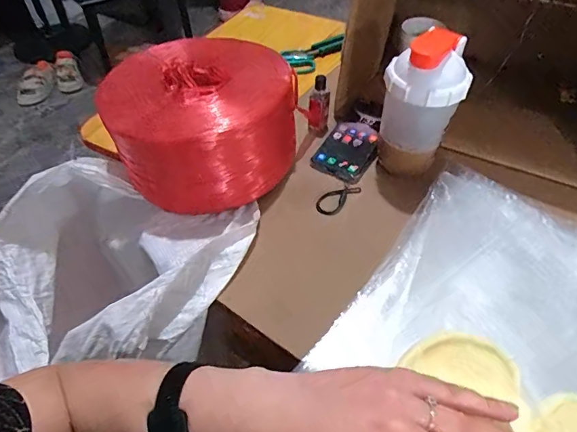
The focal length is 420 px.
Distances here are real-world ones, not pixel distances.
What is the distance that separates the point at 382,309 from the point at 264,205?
0.212 meters

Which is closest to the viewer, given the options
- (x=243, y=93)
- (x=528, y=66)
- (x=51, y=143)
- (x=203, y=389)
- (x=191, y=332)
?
(x=203, y=389)

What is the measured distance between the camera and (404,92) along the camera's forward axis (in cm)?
51.5

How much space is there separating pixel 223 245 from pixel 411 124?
0.287m

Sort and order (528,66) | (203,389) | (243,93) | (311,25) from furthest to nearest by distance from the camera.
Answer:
(311,25) > (528,66) > (243,93) > (203,389)

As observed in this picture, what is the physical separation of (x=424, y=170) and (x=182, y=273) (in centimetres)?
36.1

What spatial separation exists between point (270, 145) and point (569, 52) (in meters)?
0.481

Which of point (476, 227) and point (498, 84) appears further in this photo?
point (498, 84)

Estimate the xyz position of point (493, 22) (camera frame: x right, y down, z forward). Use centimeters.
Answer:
(33.5, -31.8, 70.9)

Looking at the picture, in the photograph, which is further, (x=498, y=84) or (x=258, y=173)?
(x=498, y=84)

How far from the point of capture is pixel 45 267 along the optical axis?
581 millimetres

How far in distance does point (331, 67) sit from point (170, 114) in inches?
18.03

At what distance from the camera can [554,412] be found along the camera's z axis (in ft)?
1.139

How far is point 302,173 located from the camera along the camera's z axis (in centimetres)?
61.9

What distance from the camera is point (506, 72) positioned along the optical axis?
2.332ft

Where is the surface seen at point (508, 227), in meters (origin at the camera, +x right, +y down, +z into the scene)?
(0.269, 0.015, 0.530)

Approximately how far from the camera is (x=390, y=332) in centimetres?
44.2

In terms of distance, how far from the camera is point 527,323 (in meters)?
0.454

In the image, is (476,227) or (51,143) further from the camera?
(51,143)

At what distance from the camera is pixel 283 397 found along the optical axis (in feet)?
0.927

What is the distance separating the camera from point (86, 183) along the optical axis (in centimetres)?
58.9

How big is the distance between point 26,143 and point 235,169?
5.038 ft

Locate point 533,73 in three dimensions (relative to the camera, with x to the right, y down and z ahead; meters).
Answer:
(0.388, -0.227, 0.691)
